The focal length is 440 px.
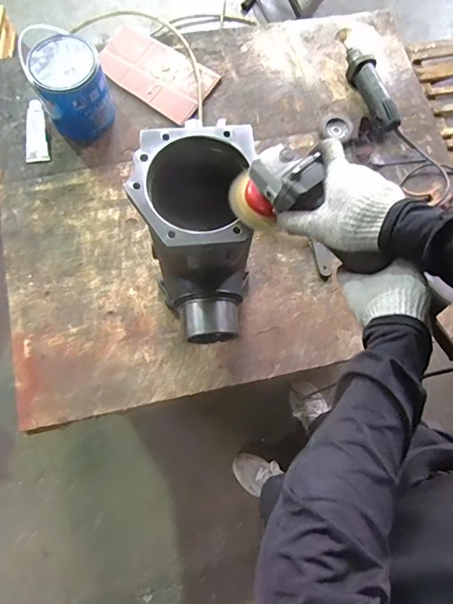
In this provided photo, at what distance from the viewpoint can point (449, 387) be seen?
1.37 meters

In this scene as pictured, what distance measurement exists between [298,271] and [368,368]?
62.0 centimetres

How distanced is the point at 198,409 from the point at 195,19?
1534mm

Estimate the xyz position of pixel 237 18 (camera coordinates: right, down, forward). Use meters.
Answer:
(0.045, -1.148, 1.781)

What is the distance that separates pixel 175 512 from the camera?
1.27 metres

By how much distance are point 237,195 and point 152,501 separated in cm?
105.4

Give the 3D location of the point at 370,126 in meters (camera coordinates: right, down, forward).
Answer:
(0.352, -0.430, 1.069)

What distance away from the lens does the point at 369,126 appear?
106.8cm

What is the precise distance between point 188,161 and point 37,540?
3.915 ft

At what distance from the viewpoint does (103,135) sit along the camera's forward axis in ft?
3.44

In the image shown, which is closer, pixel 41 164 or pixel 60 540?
pixel 41 164

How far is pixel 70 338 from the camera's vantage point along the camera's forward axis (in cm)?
91.1

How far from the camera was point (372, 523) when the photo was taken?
1.058 ft

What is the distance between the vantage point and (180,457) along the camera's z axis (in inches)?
54.75

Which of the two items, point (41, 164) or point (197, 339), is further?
point (41, 164)

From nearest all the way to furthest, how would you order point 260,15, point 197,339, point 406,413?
point 406,413
point 197,339
point 260,15

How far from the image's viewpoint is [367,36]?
1188 mm

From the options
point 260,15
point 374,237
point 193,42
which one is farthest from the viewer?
point 260,15

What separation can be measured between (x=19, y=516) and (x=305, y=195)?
50.73 inches

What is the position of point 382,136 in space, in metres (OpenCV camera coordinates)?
(0.383, -0.405, 1.071)

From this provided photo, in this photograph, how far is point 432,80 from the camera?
1.61m

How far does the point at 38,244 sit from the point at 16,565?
0.91 m

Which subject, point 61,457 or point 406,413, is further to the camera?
point 61,457
